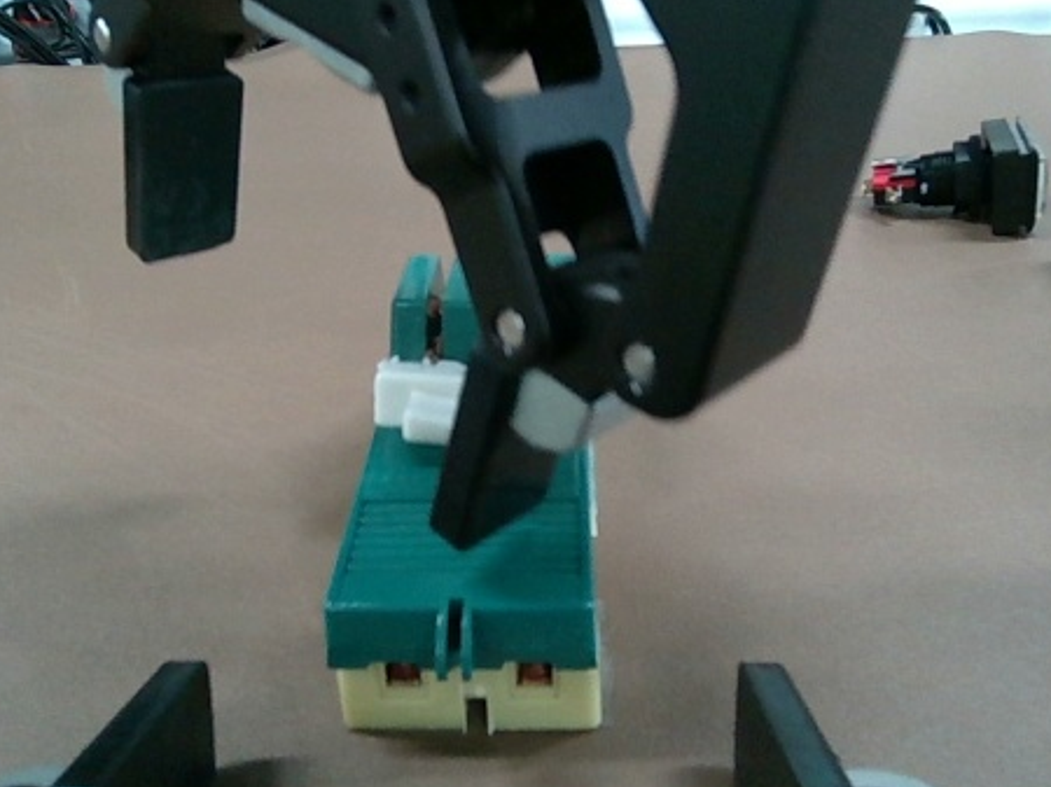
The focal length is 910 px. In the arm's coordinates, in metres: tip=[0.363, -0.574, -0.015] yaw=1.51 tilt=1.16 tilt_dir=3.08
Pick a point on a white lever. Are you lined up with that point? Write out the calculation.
White lever: pixel (423, 395)
Spot straight below the gripper: (473, 716)
Gap right in the picture ≈ -0.008 m
Gap up in the picture ≈ 0.028 m
Picture right, in the arm's axes = (cos(yaw), sin(yaw)) = (cos(1.51), sin(1.51)) = (0.061, 0.998)
Picture up, in the arm's axes = (-sin(yaw), cos(yaw)) = (-0.998, 0.061)
Move = gap right × picture right + gap up × picture up = -0.008 × (0.061, 0.998) + 0.028 × (-0.998, 0.061) = (-0.028, -0.006) m
Goal = tip + move = (0.363, -0.574) + (-0.028, -0.006) = (0.335, -0.580) m
Distance to move = √((-0.028)² + (-0.006)²) = 0.029 m
Lined up (within 0.02 m)? 0.029 ≥ 0.02, so no
